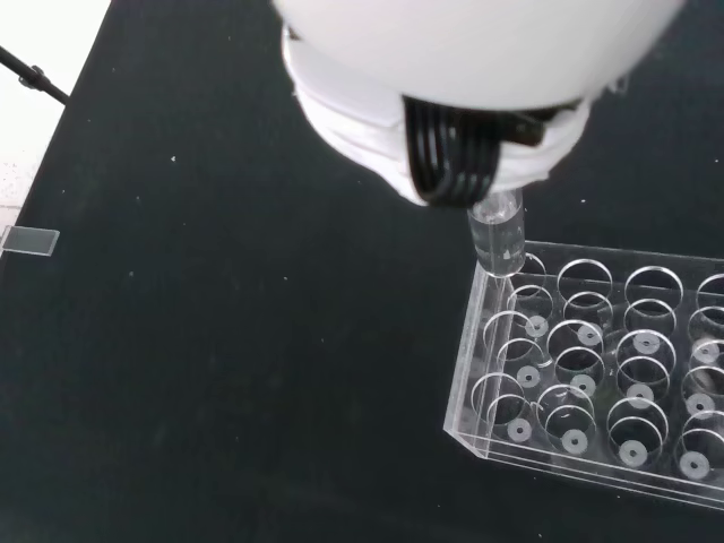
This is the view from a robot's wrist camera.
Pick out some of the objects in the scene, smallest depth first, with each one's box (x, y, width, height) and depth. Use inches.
clear plastic piece: [445, 242, 279, 267], 12.2 in
clear plastic piece: [0, 226, 60, 31], 18.1 in

